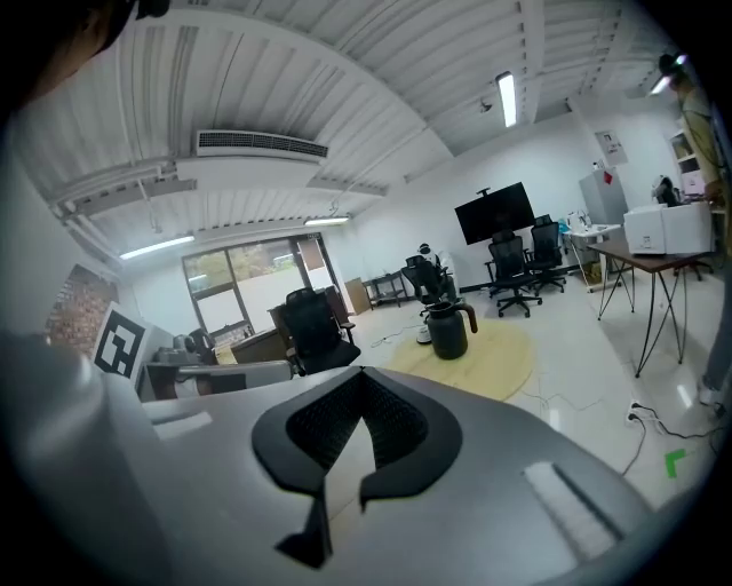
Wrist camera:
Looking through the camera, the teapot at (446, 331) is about 0.6 metres away.
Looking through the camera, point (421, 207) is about 3.5 metres away.
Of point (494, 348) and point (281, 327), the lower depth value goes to point (494, 348).
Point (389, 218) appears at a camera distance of 4.2 metres.
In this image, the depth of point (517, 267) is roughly 2.0 metres.
